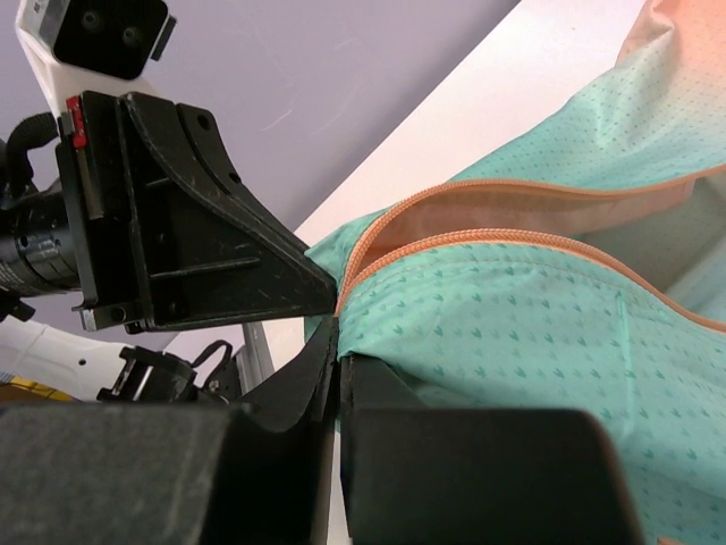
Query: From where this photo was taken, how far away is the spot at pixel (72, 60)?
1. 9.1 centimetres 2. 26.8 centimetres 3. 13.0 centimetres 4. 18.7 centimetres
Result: 4. 18.7 centimetres
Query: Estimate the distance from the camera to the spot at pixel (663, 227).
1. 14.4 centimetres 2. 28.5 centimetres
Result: 2. 28.5 centimetres
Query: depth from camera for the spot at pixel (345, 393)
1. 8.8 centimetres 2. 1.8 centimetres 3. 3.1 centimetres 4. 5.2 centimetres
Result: 1. 8.8 centimetres
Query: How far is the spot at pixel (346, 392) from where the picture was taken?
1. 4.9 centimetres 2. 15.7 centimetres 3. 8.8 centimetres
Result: 3. 8.8 centimetres
